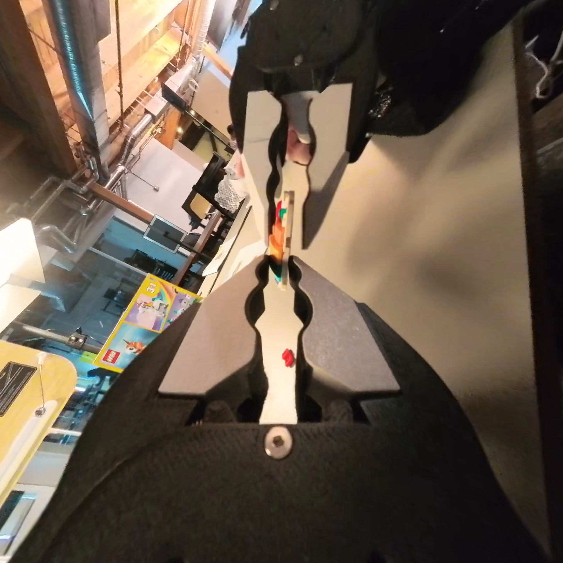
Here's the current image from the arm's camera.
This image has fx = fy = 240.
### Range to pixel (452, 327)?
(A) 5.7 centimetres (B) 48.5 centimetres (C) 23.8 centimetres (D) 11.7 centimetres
D

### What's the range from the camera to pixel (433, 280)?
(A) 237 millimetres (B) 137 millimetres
B

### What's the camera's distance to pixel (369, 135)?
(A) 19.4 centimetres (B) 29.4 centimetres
B

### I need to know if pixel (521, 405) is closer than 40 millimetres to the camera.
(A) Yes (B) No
B

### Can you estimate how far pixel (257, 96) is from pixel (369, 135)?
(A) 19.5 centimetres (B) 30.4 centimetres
A

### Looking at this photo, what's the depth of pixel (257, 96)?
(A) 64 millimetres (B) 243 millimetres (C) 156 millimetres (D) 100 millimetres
C

